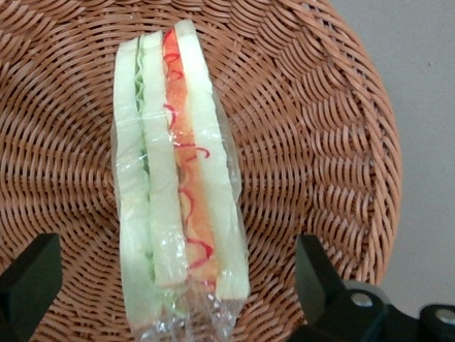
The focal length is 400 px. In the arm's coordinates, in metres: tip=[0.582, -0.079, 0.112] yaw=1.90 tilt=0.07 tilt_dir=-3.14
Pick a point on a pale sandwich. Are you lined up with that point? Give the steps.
Pale sandwich: at (177, 200)
Spot straight below the gripper: (181, 241)
Error right in the picture ~ -0.002 m
Error up in the picture ~ 0.016 m
Picture right, in the arm's axes = (cos(yaw), sin(yaw)) = (cos(1.90), sin(1.90)) = (-0.323, 0.946)
Picture up, in the arm's axes = (-sin(yaw), cos(yaw)) = (-0.946, -0.323)
Move = error right * picture right + error up * picture up = -0.002 * (-0.323, 0.946) + 0.016 * (-0.946, -0.323) = (-0.014, -0.007) m
New position = tip + move = (0.582, -0.079) + (-0.014, -0.007) = (0.568, -0.086) m
Length of the move = sqrt((-0.014)**2 + (-0.007)**2) = 0.016 m
Lined up (within 0.02 m)? 0.016 < 0.02, so yes
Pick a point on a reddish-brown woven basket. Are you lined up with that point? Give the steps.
Reddish-brown woven basket: at (312, 109)
Spot straight below the gripper: (181, 241)
Error right in the picture ~ 0.078 m
Error up in the picture ~ 0.045 m
Picture right, in the arm's axes = (cos(yaw), sin(yaw)) = (cos(1.90), sin(1.90)) = (-0.323, 0.946)
Picture up, in the arm's axes = (-sin(yaw), cos(yaw)) = (-0.946, -0.323)
Move = error right * picture right + error up * picture up = 0.078 * (-0.323, 0.946) + 0.045 * (-0.946, -0.323) = (-0.068, 0.059) m
New position = tip + move = (0.582, -0.079) + (-0.068, 0.059) = (0.514, -0.020) m
Length of the move = sqrt((-0.068)**2 + 0.059**2) = 0.090 m
Lined up (within 0.02 m)? 0.090 >= 0.02, so no
